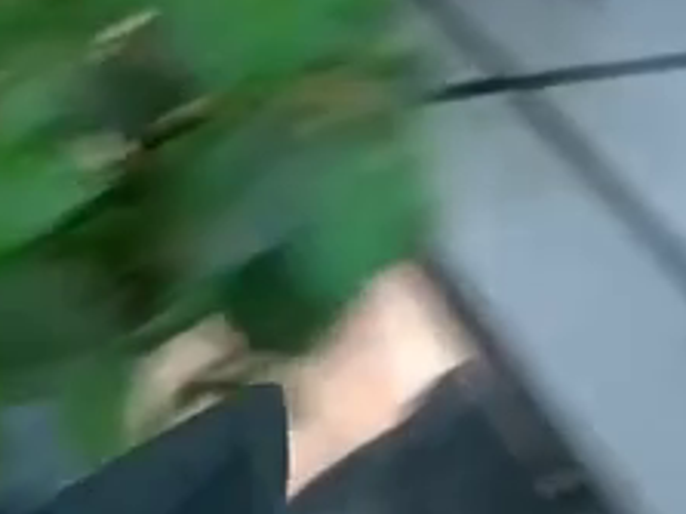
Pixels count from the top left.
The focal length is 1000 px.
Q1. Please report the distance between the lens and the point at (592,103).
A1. About 267.2 centimetres.

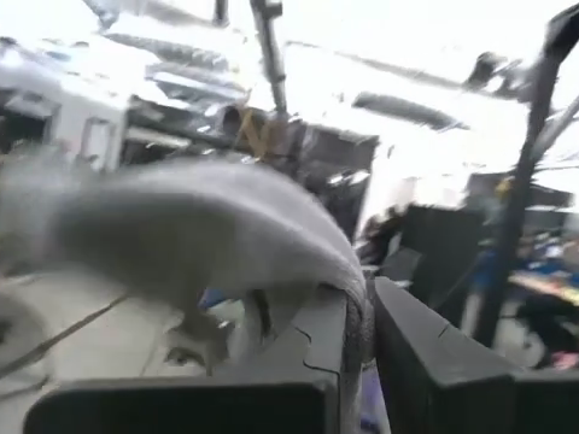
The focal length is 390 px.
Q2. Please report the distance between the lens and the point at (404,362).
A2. About 6.9 centimetres.

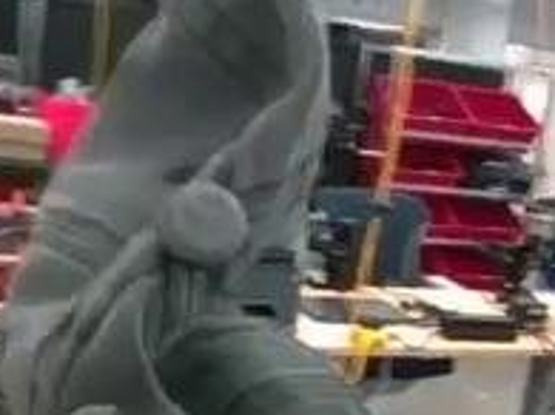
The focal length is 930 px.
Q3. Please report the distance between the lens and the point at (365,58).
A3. About 582.2 centimetres.

